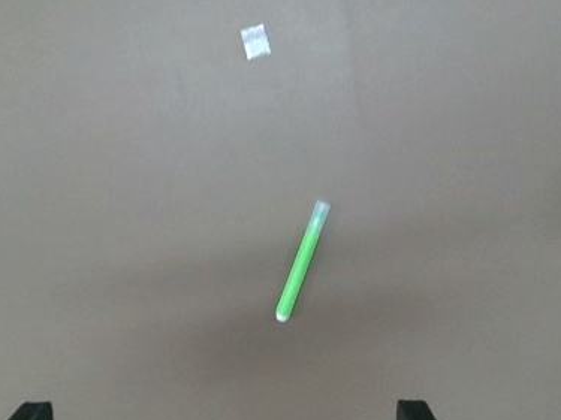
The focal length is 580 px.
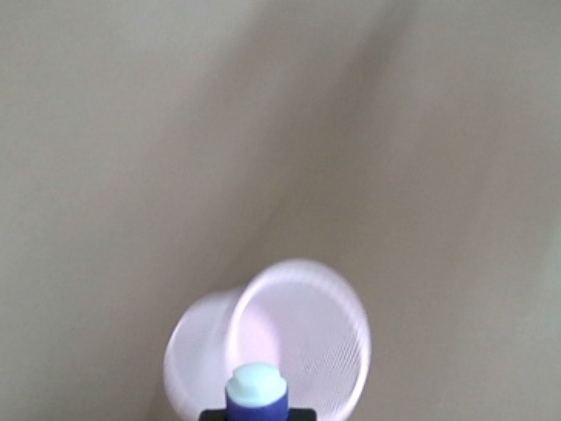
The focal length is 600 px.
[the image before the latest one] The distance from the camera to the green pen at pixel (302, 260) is 60.1 cm.
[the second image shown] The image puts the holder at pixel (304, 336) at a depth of 38.2 cm.
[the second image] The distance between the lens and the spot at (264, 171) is 45.9 cm.
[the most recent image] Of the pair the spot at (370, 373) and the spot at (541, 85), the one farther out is the spot at (541, 85).
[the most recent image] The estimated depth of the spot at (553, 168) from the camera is 66.3 cm.
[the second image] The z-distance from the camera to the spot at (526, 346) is 56.1 cm.
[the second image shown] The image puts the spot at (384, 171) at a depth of 52.4 cm.
